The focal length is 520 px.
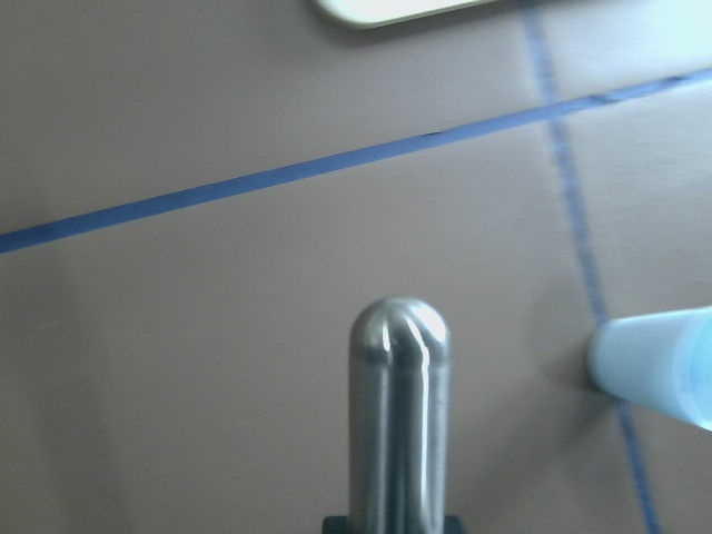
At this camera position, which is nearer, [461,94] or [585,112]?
[461,94]

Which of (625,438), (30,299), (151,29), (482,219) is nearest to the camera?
(30,299)

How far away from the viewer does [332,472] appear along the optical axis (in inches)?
12.64

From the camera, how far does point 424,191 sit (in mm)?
355

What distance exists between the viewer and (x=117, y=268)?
29.2 cm

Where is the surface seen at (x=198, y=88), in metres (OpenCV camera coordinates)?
(-0.095, -0.110, 0.312)

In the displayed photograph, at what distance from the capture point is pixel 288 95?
12.97 inches

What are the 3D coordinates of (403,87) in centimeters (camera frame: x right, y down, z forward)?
(3.2, -12.5, 35.5)

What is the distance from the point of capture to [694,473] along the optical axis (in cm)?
41.1

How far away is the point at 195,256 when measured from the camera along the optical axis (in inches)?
12.03

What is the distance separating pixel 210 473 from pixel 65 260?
145mm

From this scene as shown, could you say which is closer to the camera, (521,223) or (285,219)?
(285,219)

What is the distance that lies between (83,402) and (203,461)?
0.240ft

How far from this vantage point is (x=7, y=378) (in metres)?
0.272

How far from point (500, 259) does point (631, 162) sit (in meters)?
0.148

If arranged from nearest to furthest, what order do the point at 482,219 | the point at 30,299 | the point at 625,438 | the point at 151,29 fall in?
1. the point at 30,299
2. the point at 151,29
3. the point at 482,219
4. the point at 625,438

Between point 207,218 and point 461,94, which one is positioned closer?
point 207,218

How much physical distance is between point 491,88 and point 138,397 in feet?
1.026

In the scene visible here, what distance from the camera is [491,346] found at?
0.363 meters

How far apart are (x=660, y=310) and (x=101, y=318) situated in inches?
15.90

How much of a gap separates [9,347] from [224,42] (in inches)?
8.39

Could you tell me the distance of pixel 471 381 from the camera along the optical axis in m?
0.356

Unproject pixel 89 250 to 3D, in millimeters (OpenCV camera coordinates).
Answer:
(-149, -11, 288)
